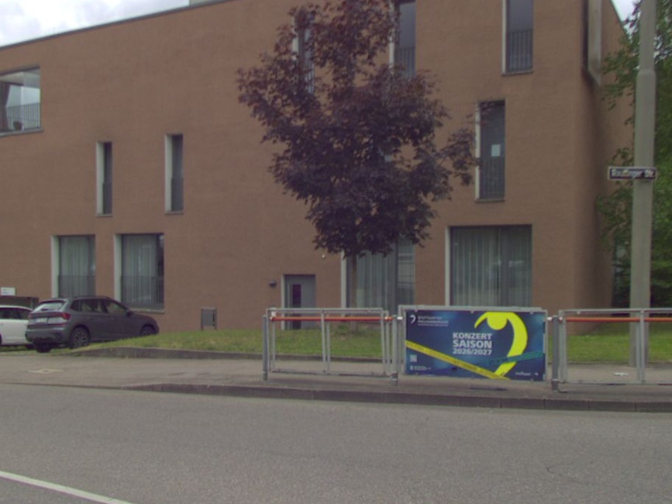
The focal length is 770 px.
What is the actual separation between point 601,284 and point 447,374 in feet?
49.1

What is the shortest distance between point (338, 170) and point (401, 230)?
6.06 ft

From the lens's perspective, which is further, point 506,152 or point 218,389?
point 506,152

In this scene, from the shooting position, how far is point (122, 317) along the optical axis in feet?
72.6

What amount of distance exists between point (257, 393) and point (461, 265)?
38.8 ft

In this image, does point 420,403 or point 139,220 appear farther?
point 139,220

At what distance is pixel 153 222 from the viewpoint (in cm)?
2565

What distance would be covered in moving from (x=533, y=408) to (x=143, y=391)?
605 centimetres

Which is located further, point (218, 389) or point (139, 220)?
point (139, 220)

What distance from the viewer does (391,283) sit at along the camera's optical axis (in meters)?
22.5

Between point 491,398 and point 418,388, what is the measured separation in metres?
1.24

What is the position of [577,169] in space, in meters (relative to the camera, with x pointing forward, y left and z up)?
(20.44, -5.99, 2.01)

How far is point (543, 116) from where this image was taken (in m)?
20.4

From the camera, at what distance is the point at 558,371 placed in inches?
403

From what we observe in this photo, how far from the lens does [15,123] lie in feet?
95.7

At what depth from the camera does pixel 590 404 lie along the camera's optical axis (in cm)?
973

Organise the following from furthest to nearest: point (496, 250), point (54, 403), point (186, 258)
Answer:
1. point (186, 258)
2. point (496, 250)
3. point (54, 403)

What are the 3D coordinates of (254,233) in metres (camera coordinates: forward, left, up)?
(24.03, 2.57, 0.55)

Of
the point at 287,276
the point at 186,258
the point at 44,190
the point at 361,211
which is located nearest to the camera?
the point at 361,211

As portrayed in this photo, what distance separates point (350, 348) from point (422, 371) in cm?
444

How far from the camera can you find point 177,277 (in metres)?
25.3

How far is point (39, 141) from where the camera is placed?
2807 centimetres

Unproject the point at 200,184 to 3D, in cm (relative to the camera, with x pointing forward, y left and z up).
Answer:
(2487, 444, 216)
